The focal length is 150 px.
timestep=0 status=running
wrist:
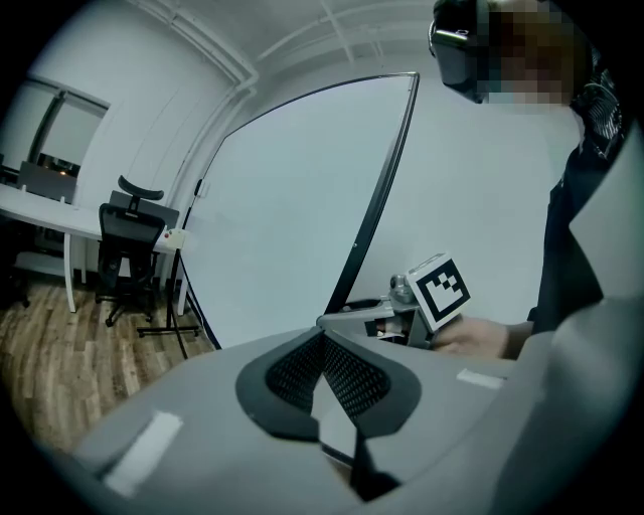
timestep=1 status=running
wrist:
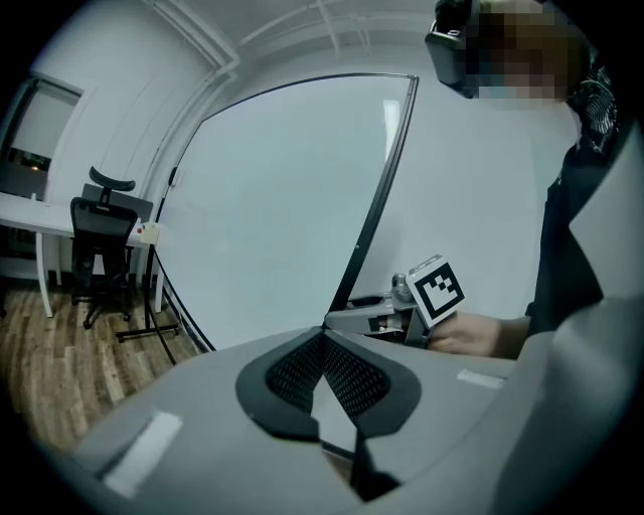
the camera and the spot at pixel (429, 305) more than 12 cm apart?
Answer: Yes.
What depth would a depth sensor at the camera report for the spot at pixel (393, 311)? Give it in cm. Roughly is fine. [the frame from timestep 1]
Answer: Roughly 17 cm.
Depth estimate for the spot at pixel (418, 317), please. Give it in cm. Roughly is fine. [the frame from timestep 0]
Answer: Roughly 16 cm.
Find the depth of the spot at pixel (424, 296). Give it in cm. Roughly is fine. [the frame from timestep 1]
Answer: Roughly 15 cm.
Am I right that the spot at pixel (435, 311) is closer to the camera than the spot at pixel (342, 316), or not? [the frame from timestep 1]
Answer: Yes.
